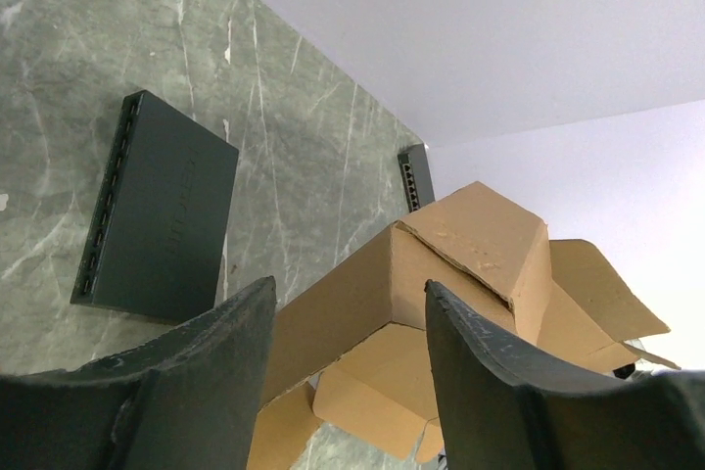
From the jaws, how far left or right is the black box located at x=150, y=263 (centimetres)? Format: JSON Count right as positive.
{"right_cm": -15.1}

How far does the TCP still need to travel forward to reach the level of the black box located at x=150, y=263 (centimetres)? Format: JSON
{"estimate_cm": 9.4}

